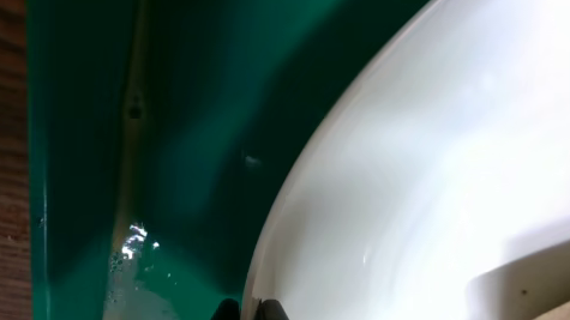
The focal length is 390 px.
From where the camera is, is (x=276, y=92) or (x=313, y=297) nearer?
(x=276, y=92)

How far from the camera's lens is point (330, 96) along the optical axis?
0.08 metres

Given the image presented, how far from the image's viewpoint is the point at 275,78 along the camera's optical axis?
79 millimetres

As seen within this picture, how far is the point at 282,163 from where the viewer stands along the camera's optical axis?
8.6 cm

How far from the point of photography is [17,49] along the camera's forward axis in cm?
7.1

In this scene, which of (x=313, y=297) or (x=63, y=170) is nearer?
(x=63, y=170)

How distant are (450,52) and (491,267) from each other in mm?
63

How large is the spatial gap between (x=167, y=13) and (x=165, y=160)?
0.096ft

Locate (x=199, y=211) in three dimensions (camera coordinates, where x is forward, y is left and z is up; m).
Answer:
(0.088, 0.020, -0.012)

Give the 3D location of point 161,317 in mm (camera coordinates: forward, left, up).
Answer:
(100, 33, -42)

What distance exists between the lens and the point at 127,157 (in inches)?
3.17

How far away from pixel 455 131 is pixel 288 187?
3.9cm

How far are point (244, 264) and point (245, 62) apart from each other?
49mm

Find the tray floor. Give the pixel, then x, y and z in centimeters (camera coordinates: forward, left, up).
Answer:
[187,108], at (7.8, 2.0, 1.0)

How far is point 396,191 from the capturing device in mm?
93

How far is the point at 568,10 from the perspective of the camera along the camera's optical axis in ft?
0.27

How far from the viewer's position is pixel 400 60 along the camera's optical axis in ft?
0.27
